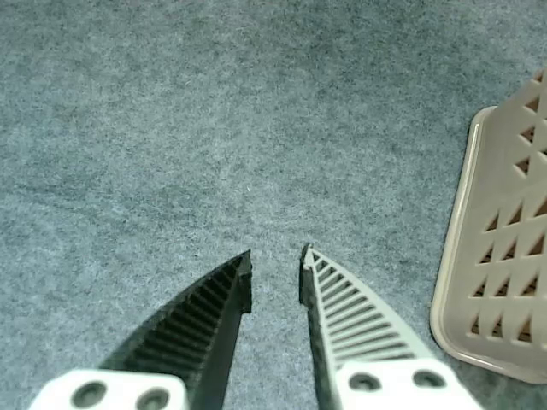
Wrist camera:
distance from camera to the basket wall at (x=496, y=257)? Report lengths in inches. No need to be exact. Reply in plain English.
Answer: The camera is separated from the basket wall at (x=496, y=257) by 6 inches.
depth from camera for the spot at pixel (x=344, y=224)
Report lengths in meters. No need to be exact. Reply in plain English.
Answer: Seen from the camera, the spot at pixel (x=344, y=224) lies at a depth of 0.21 meters.
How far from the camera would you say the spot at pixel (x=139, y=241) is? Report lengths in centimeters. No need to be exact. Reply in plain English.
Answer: In this image, the depth of the spot at pixel (x=139, y=241) is roughly 20 centimeters.
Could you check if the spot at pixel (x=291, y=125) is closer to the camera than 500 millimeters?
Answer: Yes
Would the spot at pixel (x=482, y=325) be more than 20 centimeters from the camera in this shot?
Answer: No
